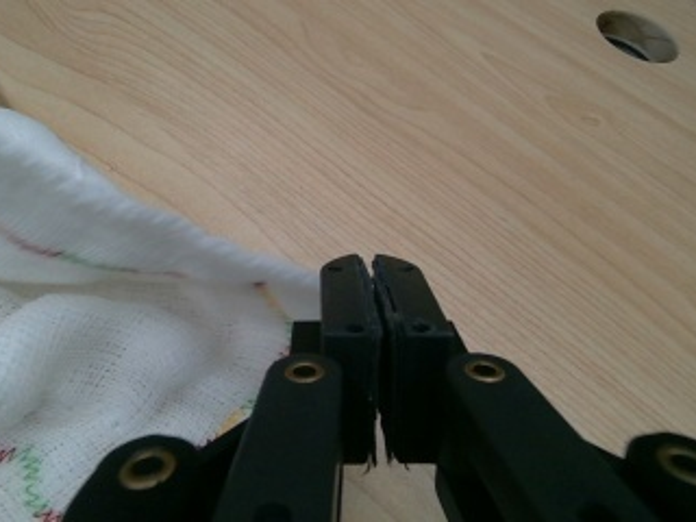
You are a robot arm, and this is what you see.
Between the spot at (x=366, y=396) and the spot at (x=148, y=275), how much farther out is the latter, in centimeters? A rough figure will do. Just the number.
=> 5
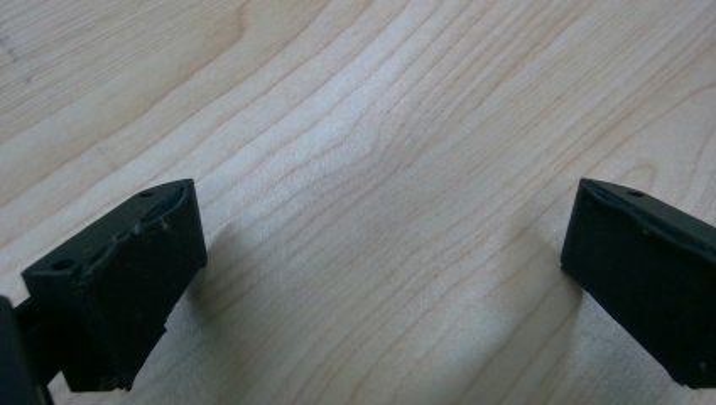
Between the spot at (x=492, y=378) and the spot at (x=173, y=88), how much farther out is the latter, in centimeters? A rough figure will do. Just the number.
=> 3
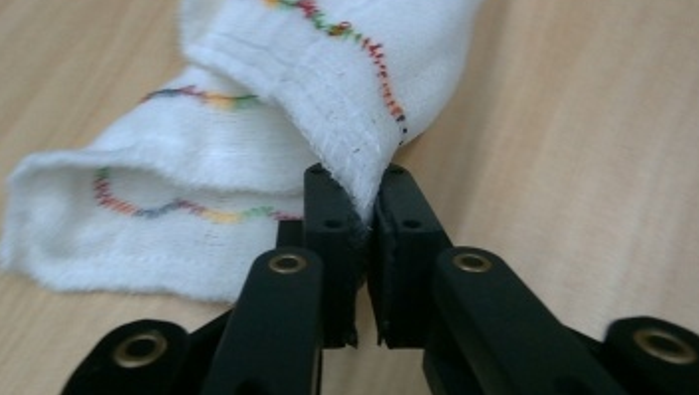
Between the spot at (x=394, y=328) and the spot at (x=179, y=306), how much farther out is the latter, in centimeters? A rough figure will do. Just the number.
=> 3
